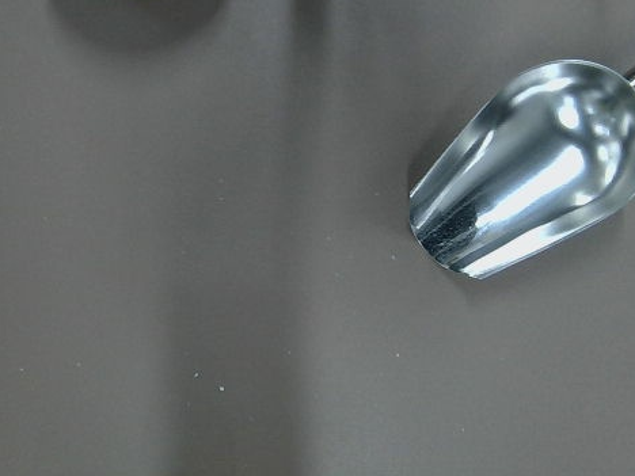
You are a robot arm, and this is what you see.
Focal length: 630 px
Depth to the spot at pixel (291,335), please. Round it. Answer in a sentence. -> The camera sees the spot at pixel (291,335) at a depth of 0.41 meters.
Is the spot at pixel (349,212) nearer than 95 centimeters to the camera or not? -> Yes.
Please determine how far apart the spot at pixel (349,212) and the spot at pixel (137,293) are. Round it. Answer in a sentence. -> Going straight from the spot at pixel (349,212) to the spot at pixel (137,293) covers 0.15 meters.
